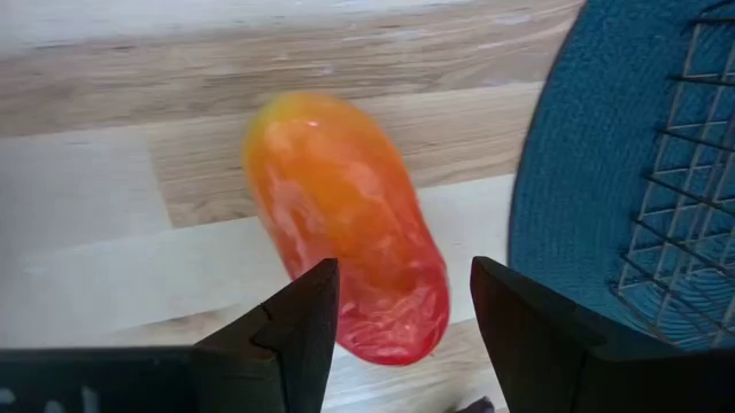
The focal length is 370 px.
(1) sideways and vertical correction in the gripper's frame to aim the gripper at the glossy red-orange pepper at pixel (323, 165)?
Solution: 2.6 cm to the left, 2.7 cm up
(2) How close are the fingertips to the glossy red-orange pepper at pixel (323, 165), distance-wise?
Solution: 4.4 cm
